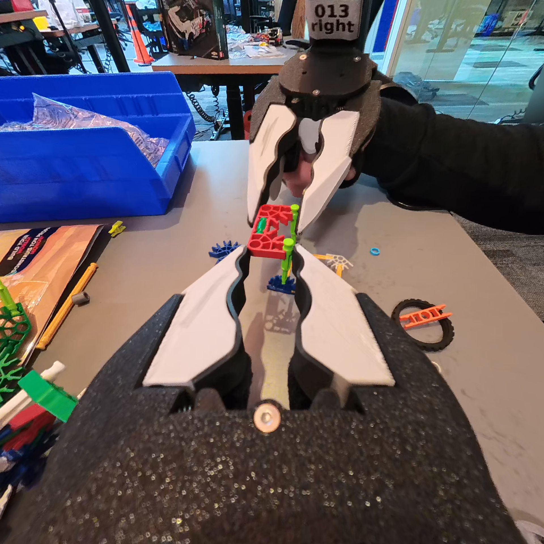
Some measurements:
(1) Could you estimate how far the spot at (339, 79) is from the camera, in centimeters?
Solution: About 17.4 cm
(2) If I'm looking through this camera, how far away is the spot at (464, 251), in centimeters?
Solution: About 24.1 cm
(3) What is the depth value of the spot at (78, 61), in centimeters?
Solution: About 199.1 cm
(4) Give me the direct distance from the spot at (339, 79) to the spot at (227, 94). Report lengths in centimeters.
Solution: About 136.6 cm
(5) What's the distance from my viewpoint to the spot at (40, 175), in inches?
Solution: About 9.1 in
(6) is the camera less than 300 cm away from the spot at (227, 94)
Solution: Yes
